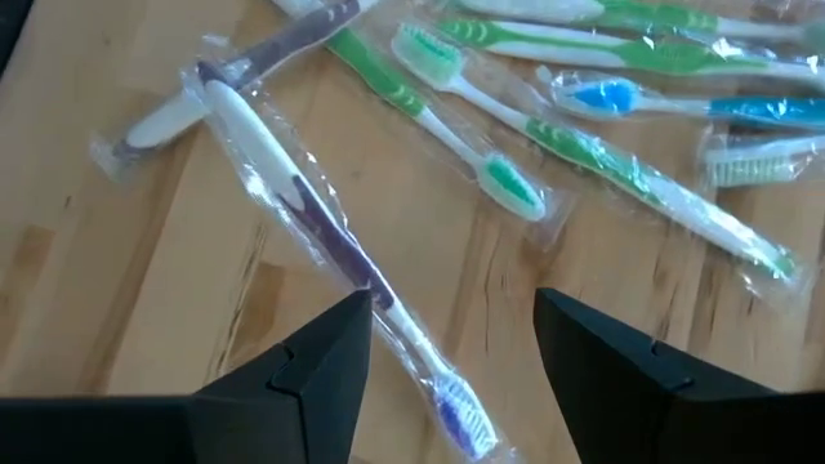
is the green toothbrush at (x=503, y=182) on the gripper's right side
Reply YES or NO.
YES
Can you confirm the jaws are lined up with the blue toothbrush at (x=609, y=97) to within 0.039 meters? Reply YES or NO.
NO
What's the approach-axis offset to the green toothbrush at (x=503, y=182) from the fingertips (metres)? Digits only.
0.061
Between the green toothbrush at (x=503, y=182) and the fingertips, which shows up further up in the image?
the green toothbrush at (x=503, y=182)
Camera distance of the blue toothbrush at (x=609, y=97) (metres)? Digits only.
0.163
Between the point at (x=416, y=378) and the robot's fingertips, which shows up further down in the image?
the point at (x=416, y=378)
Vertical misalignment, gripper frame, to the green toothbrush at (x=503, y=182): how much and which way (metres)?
0.017 up
